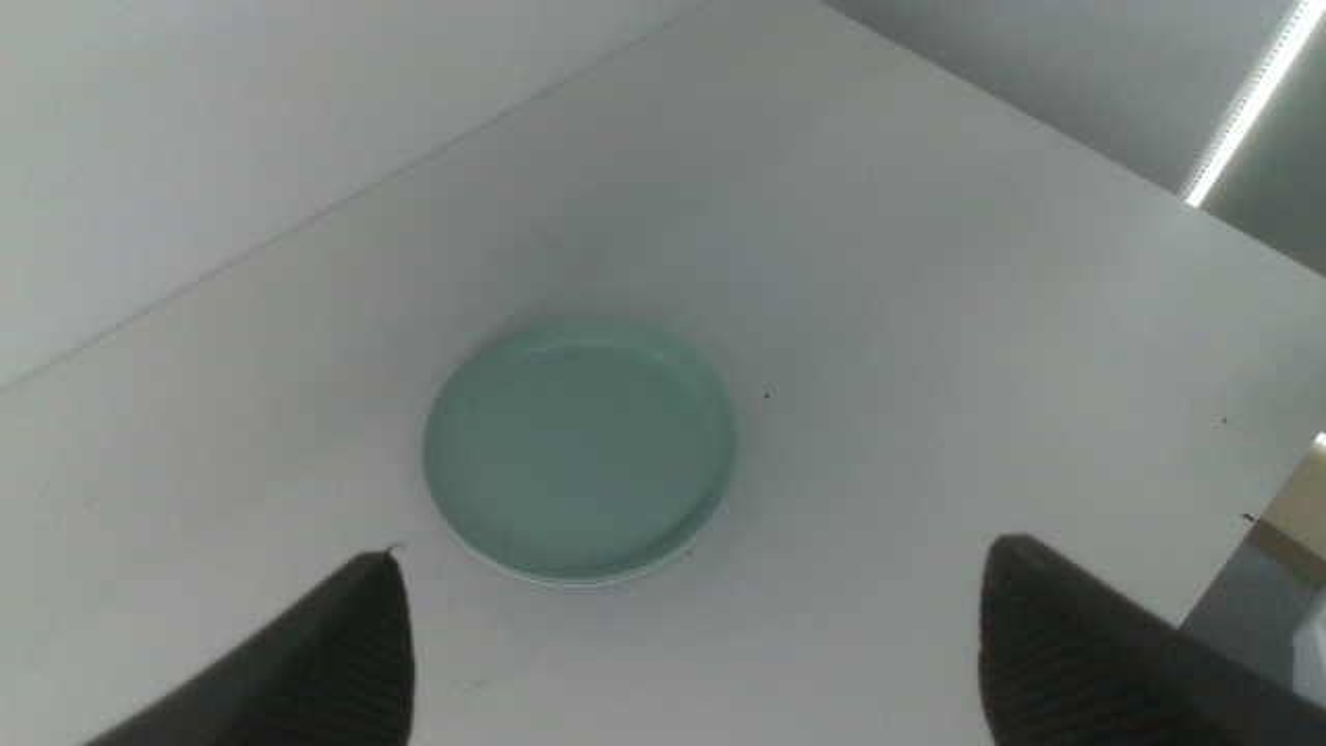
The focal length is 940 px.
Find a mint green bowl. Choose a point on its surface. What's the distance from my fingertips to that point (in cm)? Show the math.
Where the fingertips would meet: pixel (702, 603), depth ≈ 11.9 cm
Mint green bowl: pixel (583, 432), depth ≈ 57.9 cm
Forward = object depth - fingertip depth = 57.9 - 11.9 = 46.0 cm
Right of the fingertips ≈ -5.9 cm
Down from the fingertips ≈ 0.5 cm
Distance = √(forward² + right² + down²) = √(46.0² + (-5.9)² + 0.5²) = 46.4 cm
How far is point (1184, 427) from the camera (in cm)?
58.5
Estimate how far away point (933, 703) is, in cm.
48.7
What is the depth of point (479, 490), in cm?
55.5
